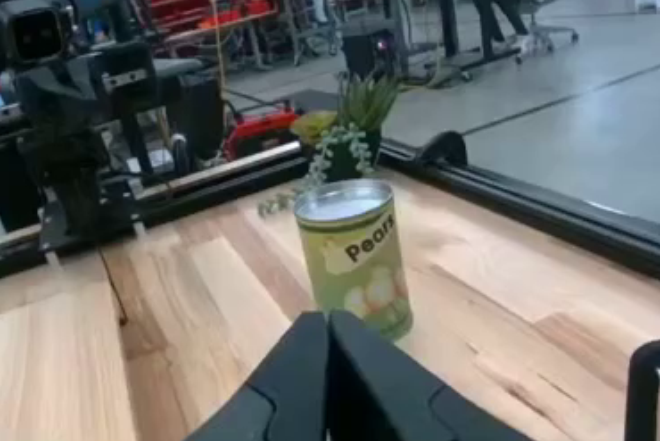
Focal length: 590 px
Q: Tell me the sideways distance I'd have to cover to line up with the pear can. (Unit: cm) No need to be exact.
A: 4 centimetres right.
Q: What's the along-axis gap between the gripper tips and the pear can in cm? No need to be exact.
A: 25 centimetres.
